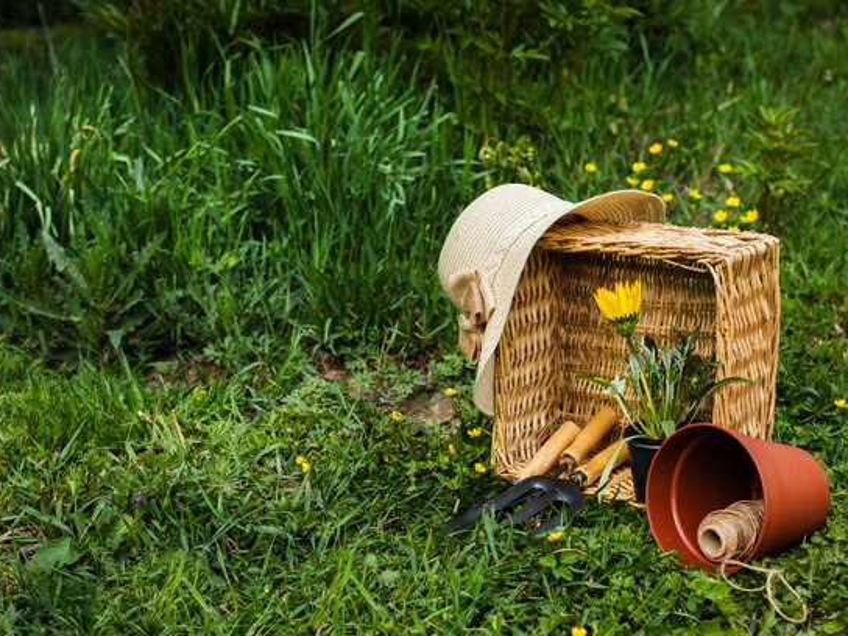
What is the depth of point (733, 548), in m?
2.406
